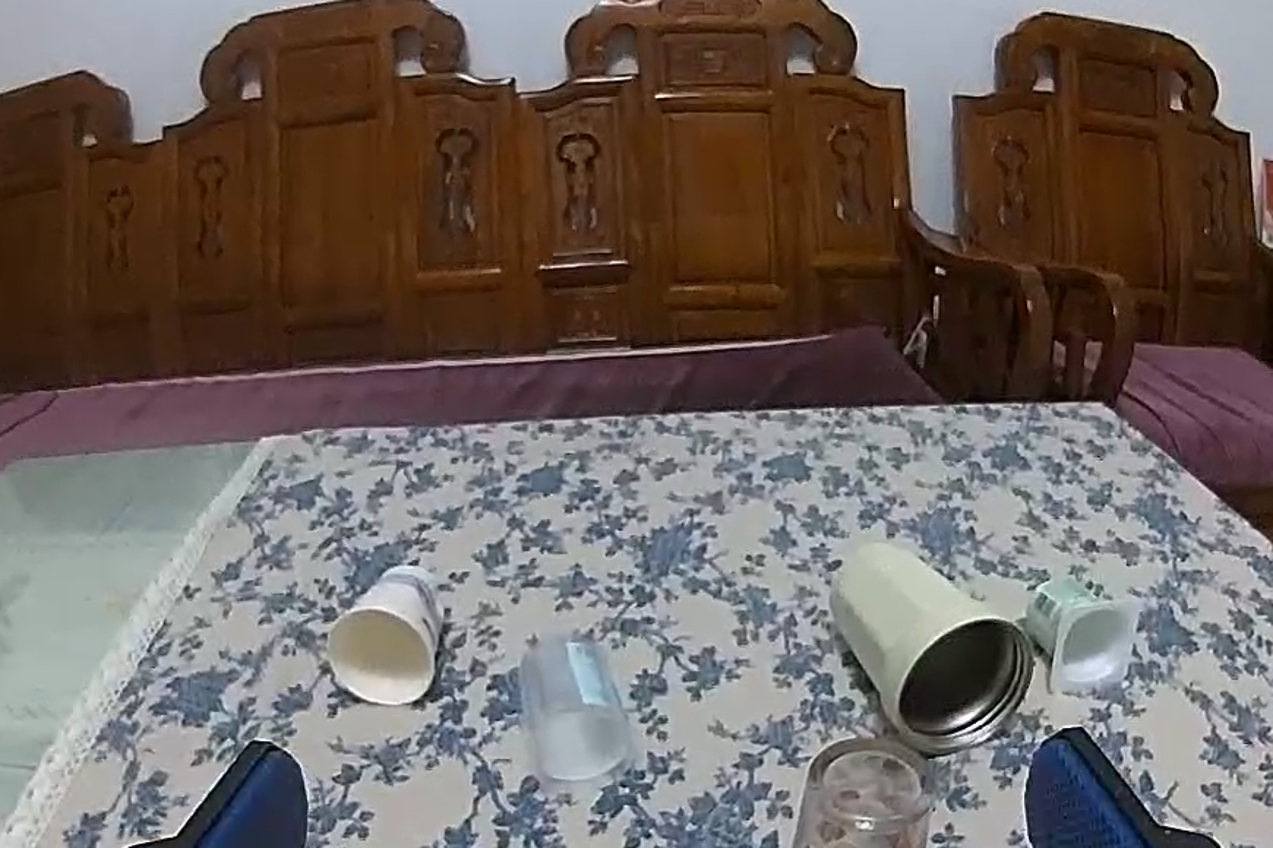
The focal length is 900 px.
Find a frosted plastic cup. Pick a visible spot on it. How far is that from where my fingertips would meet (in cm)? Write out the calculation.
Where the fingertips would meet: pixel (667, 725), depth ≈ 13.1 cm
Frosted plastic cup: pixel (577, 721), depth ≈ 46.4 cm
Ahead = object depth - fingertip depth = 46.4 - 13.1 = 33.3 cm
Right of the fingertips ≈ -4.8 cm
Down from the fingertips ≈ 8.7 cm
Distance = √(ahead² + right² + down²) = √(33.3² + (-4.8)² + 8.7²) = 34.8 cm
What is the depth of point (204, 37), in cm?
140.6
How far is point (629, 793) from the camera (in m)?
0.48
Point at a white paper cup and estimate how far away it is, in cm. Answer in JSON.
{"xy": [389, 635], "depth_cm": 53.3}
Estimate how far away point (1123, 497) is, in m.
0.79
